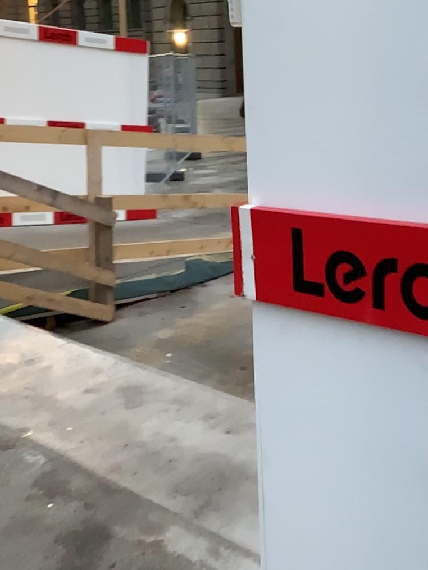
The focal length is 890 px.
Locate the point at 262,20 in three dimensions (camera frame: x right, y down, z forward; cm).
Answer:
(7, -39, 129)

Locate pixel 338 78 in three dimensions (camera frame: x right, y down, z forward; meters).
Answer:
(0.17, -0.28, 1.19)

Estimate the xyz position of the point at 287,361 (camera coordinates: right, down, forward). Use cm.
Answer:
(11, 12, 138)

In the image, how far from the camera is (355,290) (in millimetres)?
1223

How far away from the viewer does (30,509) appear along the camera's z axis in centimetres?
276

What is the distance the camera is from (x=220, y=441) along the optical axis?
3.12 m

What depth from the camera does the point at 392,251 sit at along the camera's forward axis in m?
1.15

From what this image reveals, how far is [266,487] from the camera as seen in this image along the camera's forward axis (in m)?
1.49

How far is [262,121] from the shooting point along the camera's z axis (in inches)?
52.1

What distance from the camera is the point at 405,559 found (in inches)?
50.6

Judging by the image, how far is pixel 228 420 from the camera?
329cm

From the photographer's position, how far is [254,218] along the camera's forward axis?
138 cm
